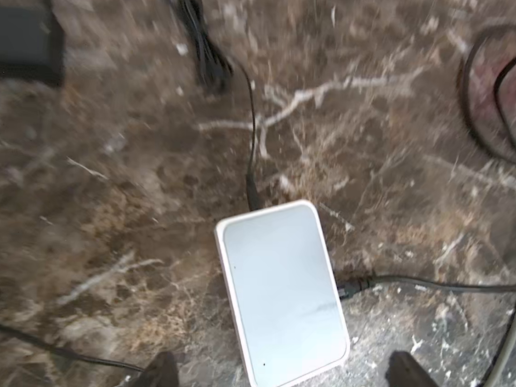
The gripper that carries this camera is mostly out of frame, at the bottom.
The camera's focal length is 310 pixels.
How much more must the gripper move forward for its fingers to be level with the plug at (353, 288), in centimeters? 11.1 centimeters.
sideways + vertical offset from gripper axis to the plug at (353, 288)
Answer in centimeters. Right 5.4 centimeters; down 7.1 centimeters.
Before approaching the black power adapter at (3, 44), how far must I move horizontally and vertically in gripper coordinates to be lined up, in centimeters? Left 15.6 centimeters; up 8.0 centimeters.
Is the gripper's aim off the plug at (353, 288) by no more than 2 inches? No.
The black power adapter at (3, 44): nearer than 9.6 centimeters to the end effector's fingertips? No.
